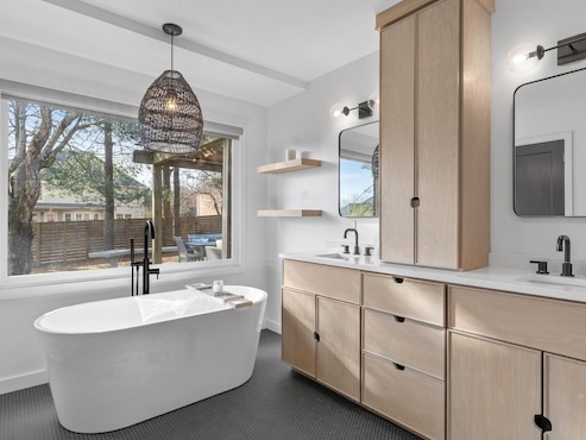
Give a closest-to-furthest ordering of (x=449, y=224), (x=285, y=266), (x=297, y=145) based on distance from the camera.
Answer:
(x=449, y=224)
(x=285, y=266)
(x=297, y=145)

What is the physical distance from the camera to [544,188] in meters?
1.97

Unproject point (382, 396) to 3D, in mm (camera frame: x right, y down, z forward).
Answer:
(542, 1074, 2146)

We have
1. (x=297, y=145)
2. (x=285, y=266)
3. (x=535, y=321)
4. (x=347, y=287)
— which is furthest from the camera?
(x=297, y=145)

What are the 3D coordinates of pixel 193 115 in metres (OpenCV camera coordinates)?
(-0.65, -0.68, 2.37)

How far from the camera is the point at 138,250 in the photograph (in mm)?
3345

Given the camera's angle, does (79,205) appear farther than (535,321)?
Yes

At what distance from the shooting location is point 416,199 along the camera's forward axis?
218 cm

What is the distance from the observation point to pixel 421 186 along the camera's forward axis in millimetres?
2146

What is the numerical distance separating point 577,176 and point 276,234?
2.71 m

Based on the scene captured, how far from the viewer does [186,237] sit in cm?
369

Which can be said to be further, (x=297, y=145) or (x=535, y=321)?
(x=297, y=145)

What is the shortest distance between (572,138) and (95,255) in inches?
137

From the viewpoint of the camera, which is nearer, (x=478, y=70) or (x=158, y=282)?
(x=478, y=70)

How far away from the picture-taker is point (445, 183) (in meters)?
2.02

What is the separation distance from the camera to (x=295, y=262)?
2799 millimetres

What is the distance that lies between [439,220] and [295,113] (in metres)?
2.19

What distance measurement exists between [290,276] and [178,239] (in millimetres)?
1403

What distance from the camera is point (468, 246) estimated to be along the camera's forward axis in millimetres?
2011

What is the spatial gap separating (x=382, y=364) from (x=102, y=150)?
284cm

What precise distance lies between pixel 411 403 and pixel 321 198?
1.95 m

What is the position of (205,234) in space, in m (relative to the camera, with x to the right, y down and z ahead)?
(-0.94, 0.16, 3.83)

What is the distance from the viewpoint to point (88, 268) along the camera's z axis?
10.0 ft
